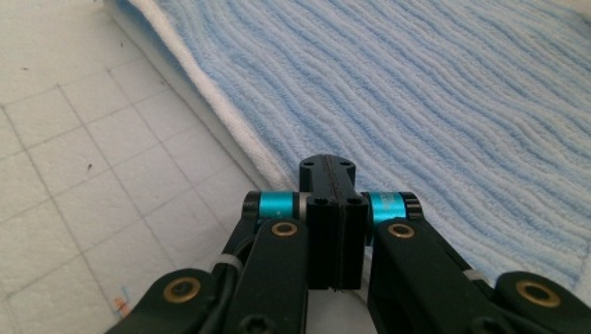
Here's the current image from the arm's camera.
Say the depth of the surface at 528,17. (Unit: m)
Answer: It's about 0.226 m away.
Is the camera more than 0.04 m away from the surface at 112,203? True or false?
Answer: True
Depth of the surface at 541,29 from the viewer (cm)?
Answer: 21.9 cm from the camera.
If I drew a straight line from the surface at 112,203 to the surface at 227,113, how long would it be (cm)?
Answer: roughly 5.7 cm
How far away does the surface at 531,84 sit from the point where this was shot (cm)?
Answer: Around 18.3 cm.
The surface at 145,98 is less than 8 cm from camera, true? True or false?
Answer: False
